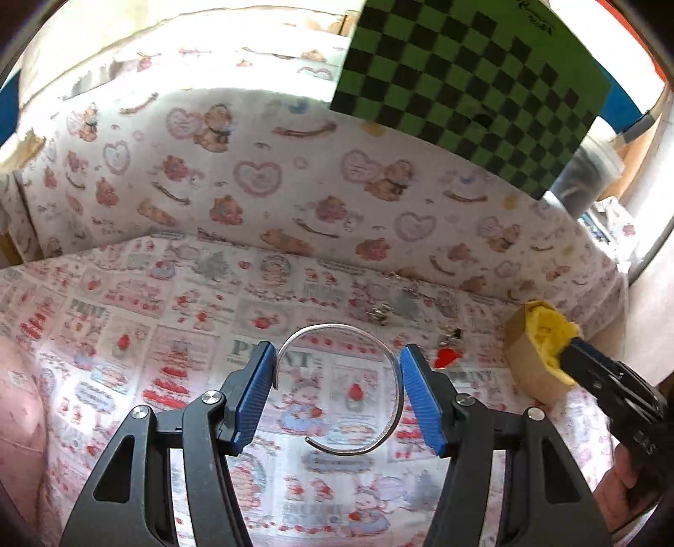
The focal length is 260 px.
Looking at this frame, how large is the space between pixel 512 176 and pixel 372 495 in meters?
0.234

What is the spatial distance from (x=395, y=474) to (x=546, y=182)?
23.8cm

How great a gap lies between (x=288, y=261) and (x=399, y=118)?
0.151 metres

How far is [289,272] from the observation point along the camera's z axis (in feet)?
0.723

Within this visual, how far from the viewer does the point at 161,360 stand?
0.143 m

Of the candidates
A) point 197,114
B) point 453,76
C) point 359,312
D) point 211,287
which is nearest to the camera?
point 453,76

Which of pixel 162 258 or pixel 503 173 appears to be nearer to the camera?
pixel 503 173

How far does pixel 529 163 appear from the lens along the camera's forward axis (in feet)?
0.421

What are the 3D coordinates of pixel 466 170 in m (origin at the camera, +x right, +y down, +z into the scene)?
(0.098, -0.083, 0.163)

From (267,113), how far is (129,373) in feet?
0.648

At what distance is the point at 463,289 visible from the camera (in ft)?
0.898

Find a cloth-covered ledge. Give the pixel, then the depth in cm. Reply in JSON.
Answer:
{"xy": [295, 177], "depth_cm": 17.5}

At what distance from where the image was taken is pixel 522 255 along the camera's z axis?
0.746ft

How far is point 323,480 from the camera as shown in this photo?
4.81 inches

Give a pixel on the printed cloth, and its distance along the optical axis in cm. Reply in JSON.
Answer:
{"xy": [127, 320], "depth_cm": 15.1}

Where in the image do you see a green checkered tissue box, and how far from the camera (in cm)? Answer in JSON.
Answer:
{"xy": [472, 84], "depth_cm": 9.6}

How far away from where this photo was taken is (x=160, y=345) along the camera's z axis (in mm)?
149

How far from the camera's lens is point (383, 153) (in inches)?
6.26

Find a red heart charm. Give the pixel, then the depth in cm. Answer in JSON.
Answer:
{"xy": [447, 358], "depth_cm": 21.0}

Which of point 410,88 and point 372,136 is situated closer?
point 410,88

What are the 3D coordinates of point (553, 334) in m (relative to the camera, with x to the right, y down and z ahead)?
(0.279, 0.069, 0.238)

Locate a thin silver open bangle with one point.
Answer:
(394, 404)
